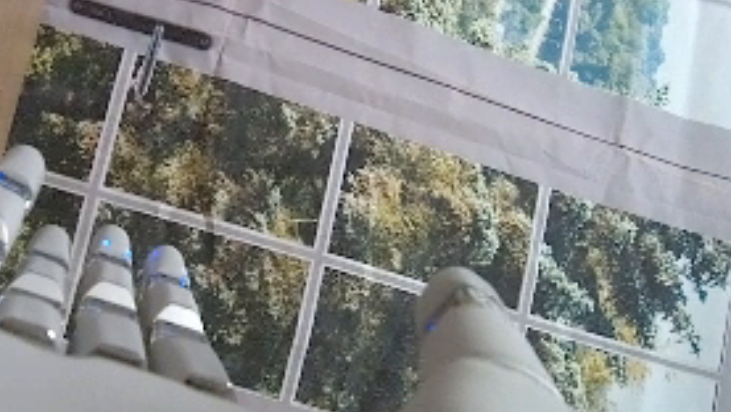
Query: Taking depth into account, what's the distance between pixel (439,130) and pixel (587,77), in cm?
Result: Close to 16.3 cm.
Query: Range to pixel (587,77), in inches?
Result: 25.5 in.
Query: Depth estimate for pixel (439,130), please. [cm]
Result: That's 57.9 cm.
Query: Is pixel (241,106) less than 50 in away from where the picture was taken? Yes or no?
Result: Yes.
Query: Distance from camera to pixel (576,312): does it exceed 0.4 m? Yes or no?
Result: Yes.
